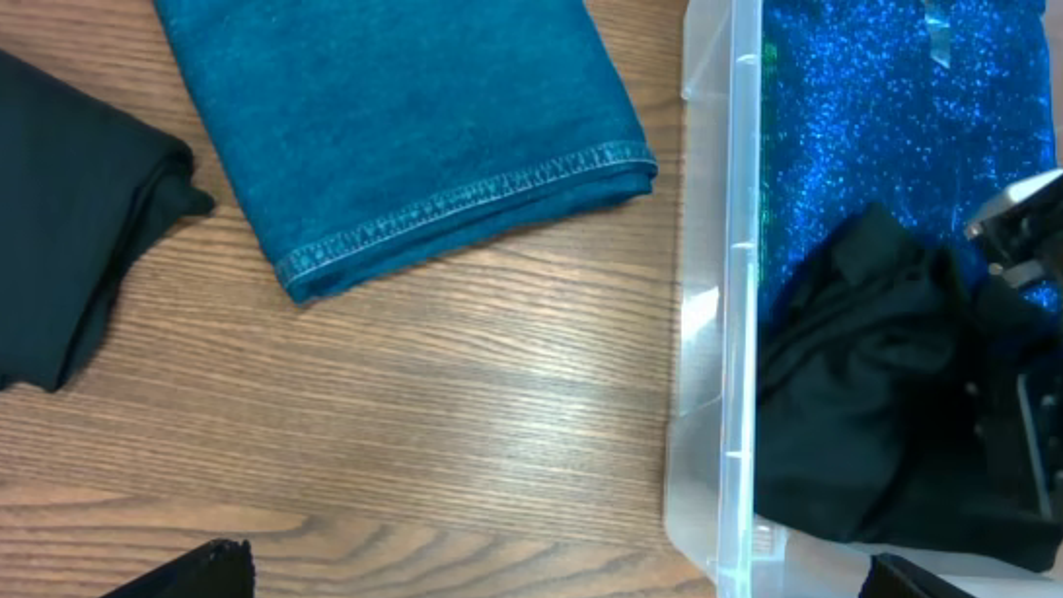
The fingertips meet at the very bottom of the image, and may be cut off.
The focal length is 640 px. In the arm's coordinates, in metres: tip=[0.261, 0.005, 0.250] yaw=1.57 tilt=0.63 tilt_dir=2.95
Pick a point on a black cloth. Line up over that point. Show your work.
Black cloth: at (59, 182)
Where the gripper would land: (486, 488)
Offset right in the image ≈ -0.211 m
Offset up in the image ≈ 0.147 m
Image right, in the arm's axes = (cos(yaw), sin(yaw)) = (cos(1.57), sin(1.57)) = (0.001, 1.000)
Image up, in the arm's axes = (-sin(yaw), cos(yaw)) = (-1.000, 0.001)
Move = offset right × image right + offset up × image up = -0.211 × (0.001, 1.000) + 0.147 × (-1.000, 0.001) = (-0.147, -0.211) m
Target = tip + move = (0.261, 0.005) + (-0.147, -0.211) = (0.114, -0.206) m
Length of the move = √((-0.147)² + (-0.211)²) = 0.257 m
Already lined up (within 0.02 m)? 0.257 ≥ 0.02, so no
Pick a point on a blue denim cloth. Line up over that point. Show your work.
Blue denim cloth: at (423, 125)
Where the gripper would land: (486, 488)
Offset right in the image ≈ -0.038 m
Offset up in the image ≈ 0.182 m
Image right, in the arm's axes = (cos(yaw), sin(yaw)) = (cos(1.57), sin(1.57)) = (0.001, 1.000)
Image up, in the arm's axes = (-sin(yaw), cos(yaw)) = (-1.000, 0.001)
Move = offset right × image right + offset up × image up = -0.038 × (0.001, 1.000) + 0.182 × (-1.000, 0.001) = (-0.182, -0.038) m
Target = tip + move = (0.261, 0.005) + (-0.182, -0.038) = (0.079, -0.033) m
Length of the move = √((-0.182)² + (-0.038)²) = 0.186 m
Already lined up (within 0.02 m)? 0.186 ≥ 0.02, so no
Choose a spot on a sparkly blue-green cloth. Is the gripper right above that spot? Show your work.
Sparkly blue-green cloth: at (908, 104)
Where the gripper would land: (486, 488)
Offset right in the image ≈ 0.247 m
Offset up in the image ≈ 0.228 m
Image right, in the arm's axes = (cos(yaw), sin(yaw)) = (cos(1.57), sin(1.57)) = (0.001, 1.000)
Image up, in the arm's axes = (-sin(yaw), cos(yaw)) = (-1.000, 0.001)
Move = offset right × image right + offset up × image up = 0.247 × (0.001, 1.000) + 0.228 × (-1.000, 0.001) = (-0.228, 0.247) m
Target = tip + move = (0.261, 0.005) + (-0.228, 0.247) = (0.033, 0.252) m
Length of the move = √((-0.228)² + 0.247²) = 0.336 m
Lined up (within 0.02 m)? 0.336 ≥ 0.02, so no
